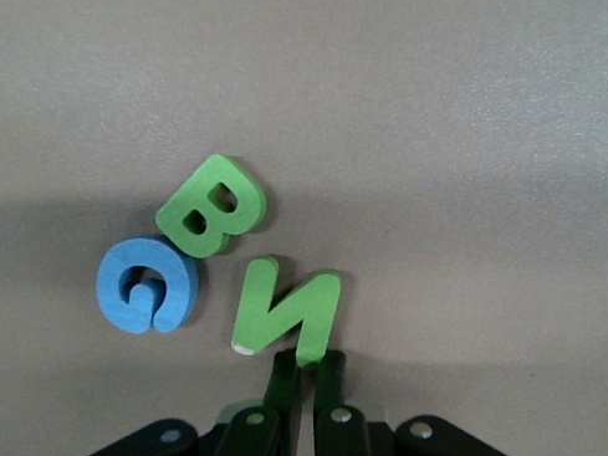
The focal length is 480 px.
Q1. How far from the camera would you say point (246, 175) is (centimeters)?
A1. 15 cm

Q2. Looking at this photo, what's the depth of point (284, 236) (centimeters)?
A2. 16 cm

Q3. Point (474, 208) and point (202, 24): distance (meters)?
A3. 0.11 m

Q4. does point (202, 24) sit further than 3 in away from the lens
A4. Yes

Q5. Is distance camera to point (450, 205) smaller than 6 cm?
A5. No

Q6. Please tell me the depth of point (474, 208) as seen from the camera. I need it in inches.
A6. 6 in

